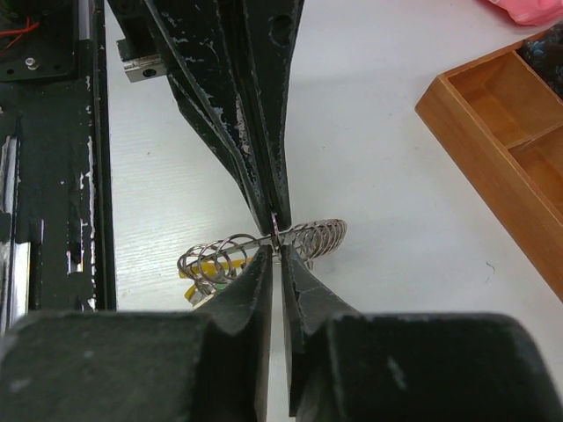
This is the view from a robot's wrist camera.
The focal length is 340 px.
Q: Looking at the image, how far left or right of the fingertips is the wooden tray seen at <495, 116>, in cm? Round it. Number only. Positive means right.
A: +22
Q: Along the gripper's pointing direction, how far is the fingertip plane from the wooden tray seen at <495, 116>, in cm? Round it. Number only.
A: 21
